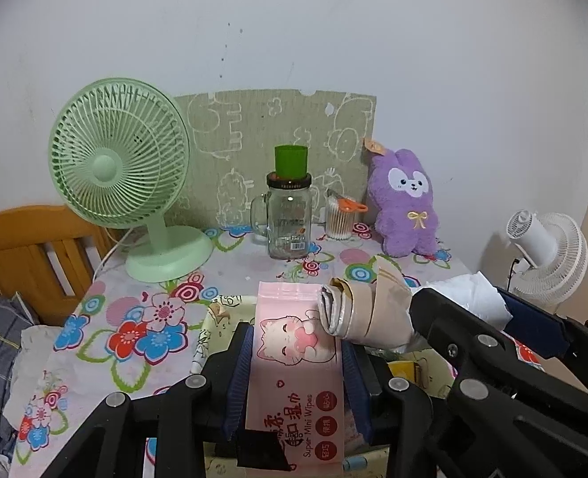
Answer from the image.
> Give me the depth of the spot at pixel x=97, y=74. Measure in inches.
14.8 inches.
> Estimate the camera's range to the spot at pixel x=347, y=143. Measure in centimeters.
53.0 centimeters.
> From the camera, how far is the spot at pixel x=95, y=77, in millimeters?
378 millimeters.
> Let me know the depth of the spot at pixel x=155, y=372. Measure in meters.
0.261 meters.
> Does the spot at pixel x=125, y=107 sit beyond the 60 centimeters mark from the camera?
Nope.
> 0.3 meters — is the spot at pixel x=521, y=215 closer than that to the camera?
Nope.
